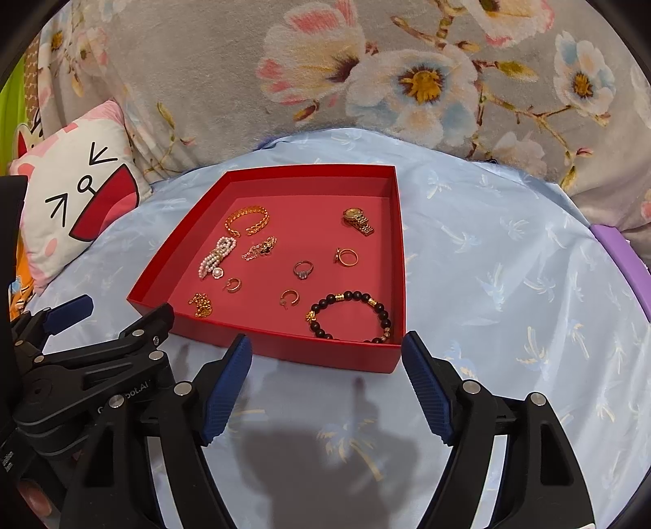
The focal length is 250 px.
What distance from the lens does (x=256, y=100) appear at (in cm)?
34.7

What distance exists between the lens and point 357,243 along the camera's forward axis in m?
0.272

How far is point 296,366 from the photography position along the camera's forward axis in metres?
0.186

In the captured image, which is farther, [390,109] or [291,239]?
[390,109]

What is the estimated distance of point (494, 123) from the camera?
296mm

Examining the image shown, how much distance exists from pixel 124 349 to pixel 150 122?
1.787 ft

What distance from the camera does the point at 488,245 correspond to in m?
0.253

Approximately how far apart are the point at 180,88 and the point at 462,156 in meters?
0.537

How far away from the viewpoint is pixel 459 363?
0.174 meters

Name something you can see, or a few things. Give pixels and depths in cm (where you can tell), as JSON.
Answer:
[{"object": "shallow red box", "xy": [326, 357], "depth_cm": 16.6}, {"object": "dark bead bracelet", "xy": [358, 294]}]

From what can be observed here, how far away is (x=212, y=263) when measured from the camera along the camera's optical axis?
0.259 metres

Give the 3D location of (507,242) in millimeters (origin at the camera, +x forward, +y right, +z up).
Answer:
(248, 220, 38)

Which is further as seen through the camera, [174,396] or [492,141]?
[492,141]

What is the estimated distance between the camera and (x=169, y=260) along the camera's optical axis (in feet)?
0.784

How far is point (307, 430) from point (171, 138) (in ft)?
1.859

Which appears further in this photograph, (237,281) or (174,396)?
(237,281)

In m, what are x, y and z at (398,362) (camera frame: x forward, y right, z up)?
(0.181, 0.056, -0.069)

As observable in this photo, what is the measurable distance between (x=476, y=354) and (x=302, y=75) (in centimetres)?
42.9
